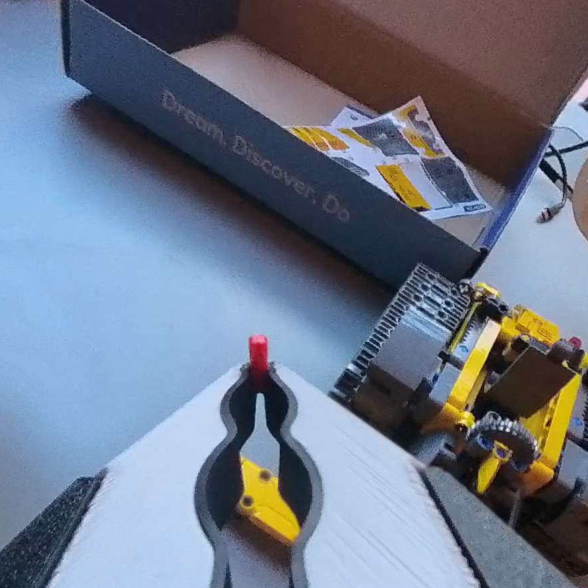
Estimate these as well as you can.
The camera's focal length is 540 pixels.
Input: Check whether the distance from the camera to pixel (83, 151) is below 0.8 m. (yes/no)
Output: yes
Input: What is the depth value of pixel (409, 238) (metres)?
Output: roughly 0.363 m
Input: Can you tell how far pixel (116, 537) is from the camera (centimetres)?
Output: roughly 7.4 cm
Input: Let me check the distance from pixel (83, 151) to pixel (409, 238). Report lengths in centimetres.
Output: roughly 22.8 cm
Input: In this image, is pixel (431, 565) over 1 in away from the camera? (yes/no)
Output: yes
